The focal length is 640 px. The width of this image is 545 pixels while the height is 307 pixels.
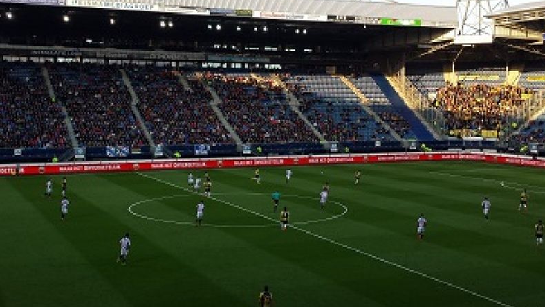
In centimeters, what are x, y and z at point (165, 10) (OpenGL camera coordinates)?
(-1022, 1363, -6052)

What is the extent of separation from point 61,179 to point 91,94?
20.8 metres

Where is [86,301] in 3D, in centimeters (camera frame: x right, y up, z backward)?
(-580, -460, -1982)

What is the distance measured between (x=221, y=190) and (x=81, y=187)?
1034 cm

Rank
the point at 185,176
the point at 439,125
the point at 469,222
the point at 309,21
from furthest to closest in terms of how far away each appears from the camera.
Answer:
1. the point at 439,125
2. the point at 309,21
3. the point at 185,176
4. the point at 469,222

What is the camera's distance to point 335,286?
22.3 metres

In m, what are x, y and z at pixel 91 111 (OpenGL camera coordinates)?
(-19.10, 4.45, -66.65)

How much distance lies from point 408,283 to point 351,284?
6.60 feet

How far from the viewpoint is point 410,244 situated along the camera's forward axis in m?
28.8

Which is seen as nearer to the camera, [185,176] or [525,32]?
[185,176]

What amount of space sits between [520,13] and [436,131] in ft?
60.2

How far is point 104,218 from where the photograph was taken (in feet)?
110

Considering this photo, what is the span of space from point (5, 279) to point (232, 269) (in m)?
8.09

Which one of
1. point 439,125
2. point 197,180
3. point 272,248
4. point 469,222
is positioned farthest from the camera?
point 439,125

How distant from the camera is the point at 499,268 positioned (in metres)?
25.1

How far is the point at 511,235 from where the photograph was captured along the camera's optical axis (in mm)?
31332

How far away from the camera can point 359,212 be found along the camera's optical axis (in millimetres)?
37104

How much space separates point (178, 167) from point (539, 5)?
3866 cm

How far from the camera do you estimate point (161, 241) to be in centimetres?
2847

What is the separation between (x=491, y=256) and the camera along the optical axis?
26.9m

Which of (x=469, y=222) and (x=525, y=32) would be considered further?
(x=525, y=32)

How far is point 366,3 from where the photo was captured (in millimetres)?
67688

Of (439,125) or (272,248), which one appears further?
(439,125)
